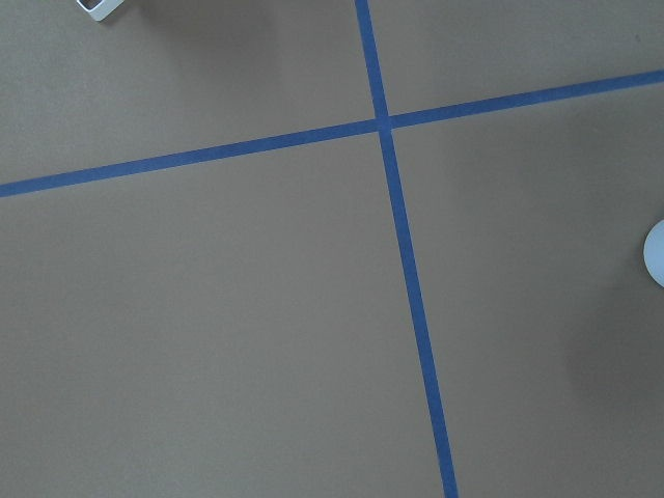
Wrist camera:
Could you estimate how far pixel [18, 211] is from the camera? A rough figure will do.
Answer:
37 centimetres
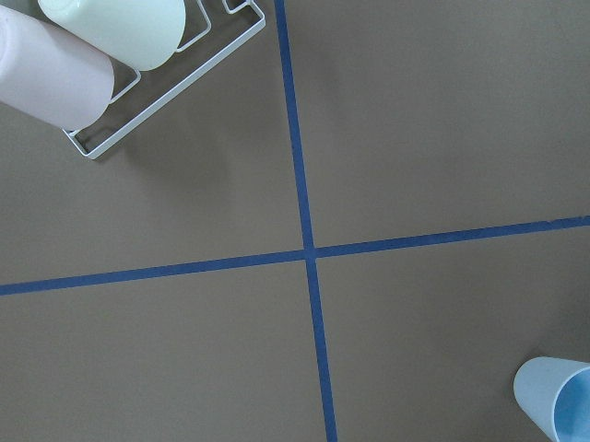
Could you estimate how far pixel [99, 48] is from the camera? A rough figure will do.
Answer:
32 centimetres
